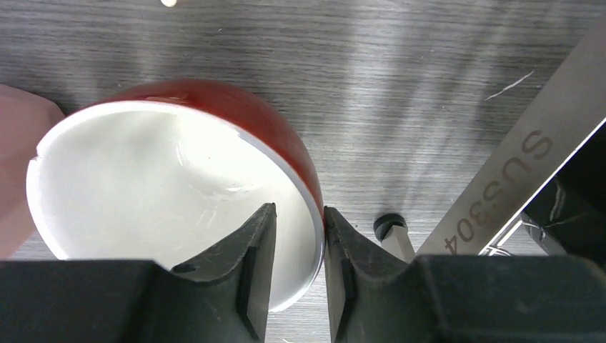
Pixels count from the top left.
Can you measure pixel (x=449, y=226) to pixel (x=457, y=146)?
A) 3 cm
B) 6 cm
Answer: B
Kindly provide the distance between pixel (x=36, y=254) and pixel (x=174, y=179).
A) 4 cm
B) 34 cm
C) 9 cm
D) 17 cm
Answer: D
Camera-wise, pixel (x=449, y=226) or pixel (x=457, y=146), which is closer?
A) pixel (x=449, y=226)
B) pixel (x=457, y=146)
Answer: A
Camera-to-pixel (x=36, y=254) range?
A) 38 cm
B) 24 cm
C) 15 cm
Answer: B
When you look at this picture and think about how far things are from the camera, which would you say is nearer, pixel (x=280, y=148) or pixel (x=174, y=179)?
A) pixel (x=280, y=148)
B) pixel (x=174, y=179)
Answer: A
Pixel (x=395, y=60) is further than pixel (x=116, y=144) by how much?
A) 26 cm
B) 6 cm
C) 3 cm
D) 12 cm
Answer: C
